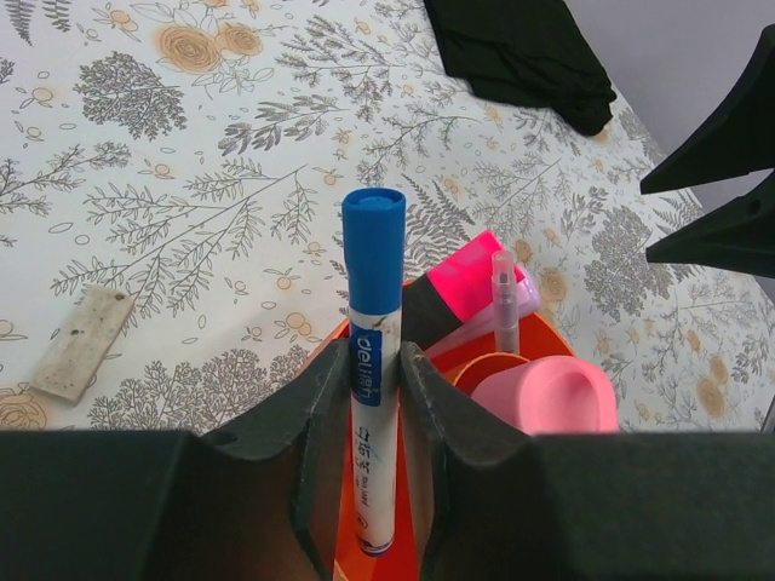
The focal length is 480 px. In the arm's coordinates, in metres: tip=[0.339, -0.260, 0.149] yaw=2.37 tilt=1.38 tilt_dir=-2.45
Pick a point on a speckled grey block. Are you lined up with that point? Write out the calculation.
Speckled grey block: pixel (70, 362)
Spot straight below the gripper: (373, 352)
Error right in the picture ≈ -0.093 m
Error up in the picture ≈ 0.015 m (measured in the arm's xy plane; from this camera angle, the point appears below the landing spot)
Picture right, in the arm's axes = (cos(yaw), sin(yaw)) = (cos(2.37), sin(2.37)) = (-0.717, 0.697)
Picture up, in the arm's axes = (-sin(yaw), cos(yaw)) = (-0.697, -0.717)
Move = error right × picture right + error up × picture up = -0.093 × (-0.717, 0.697) + 0.015 × (-0.697, -0.717) = (0.056, -0.076) m
Target = tip + move = (0.339, -0.260) + (0.056, -0.076) = (0.395, -0.336) m
Length of the move = √(0.056² + (-0.076)²) = 0.094 m
Lined up (within 0.02 m)? 0.094 ≥ 0.02, so no
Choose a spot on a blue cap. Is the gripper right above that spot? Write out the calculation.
Blue cap: pixel (372, 211)
Spot straight below the gripper: (373, 352)
Error right in the picture ≈ -0.024 m
Error up in the picture ≈ 0.016 m
Picture right, in the arm's axes = (cos(yaw), sin(yaw)) = (cos(2.37), sin(2.37)) = (-0.717, 0.697)
Picture up, in the arm's axes = (-sin(yaw), cos(yaw)) = (-0.697, -0.717)
Move = error right × picture right + error up × picture up = -0.024 × (-0.717, 0.697) + 0.016 × (-0.697, -0.717) = (0.006, -0.028) m
Target = tip + move = (0.339, -0.260) + (0.006, -0.028) = (0.345, -0.288) m
Length of the move = √(0.006² + (-0.028)²) = 0.029 m
Lined up (within 0.02 m)? 0.029 ≥ 0.02, so no
